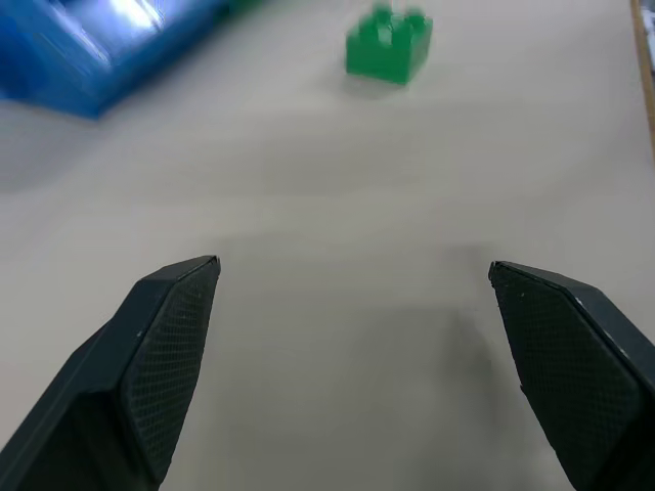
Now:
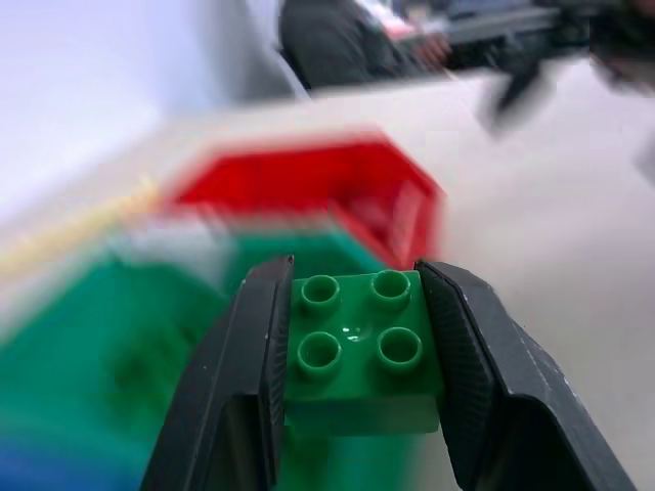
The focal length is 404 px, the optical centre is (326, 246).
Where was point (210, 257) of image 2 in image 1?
out of view
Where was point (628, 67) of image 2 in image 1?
out of view
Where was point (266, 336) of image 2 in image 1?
on the gripper
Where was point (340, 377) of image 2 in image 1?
out of view
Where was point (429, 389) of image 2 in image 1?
on the gripper
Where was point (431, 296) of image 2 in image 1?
on the gripper
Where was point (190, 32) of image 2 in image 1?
out of view
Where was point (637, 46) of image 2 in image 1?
out of view
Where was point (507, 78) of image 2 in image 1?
out of view
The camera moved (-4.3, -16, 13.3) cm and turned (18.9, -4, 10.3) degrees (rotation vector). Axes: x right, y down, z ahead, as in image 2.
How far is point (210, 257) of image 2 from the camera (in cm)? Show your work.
In image 1: out of view, so can't triangulate
Depth by eye ≈ 21.8 cm
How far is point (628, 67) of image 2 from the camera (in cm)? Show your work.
In image 1: out of view, so can't triangulate
Depth by eye ≈ 18.6 cm
